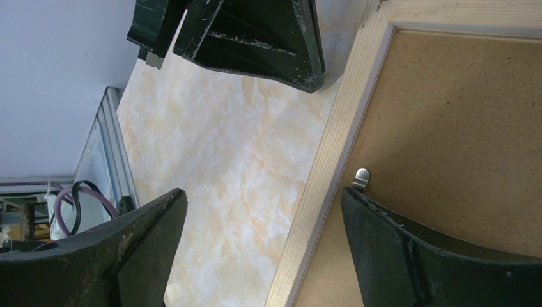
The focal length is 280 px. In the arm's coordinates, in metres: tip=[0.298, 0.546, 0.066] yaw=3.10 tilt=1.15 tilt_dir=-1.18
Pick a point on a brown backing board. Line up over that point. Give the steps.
Brown backing board: pixel (447, 147)
Going straight down, the gripper lands at: (305, 192)
Error right in the picture: about 0.081 m
Error up in the picture: about 0.021 m
Picture right, in the arm's axes = (cos(yaw), sin(yaw)) = (cos(3.10), sin(3.10)) = (-0.999, 0.042)
Picture up, in the arm's axes = (-sin(yaw), cos(yaw)) = (-0.042, -0.999)
Move = error right * picture right + error up * picture up = 0.081 * (-0.999, 0.042) + 0.021 * (-0.042, -0.999) = (-0.082, -0.018) m
Goal = tip + move = (0.298, 0.546) + (-0.082, -0.018) = (0.216, 0.528) m
Length of the move = sqrt((-0.082)^2 + (-0.018)^2) = 0.084 m
Lined up before the move (within 0.02 m)? 0.084 >= 0.02, so no
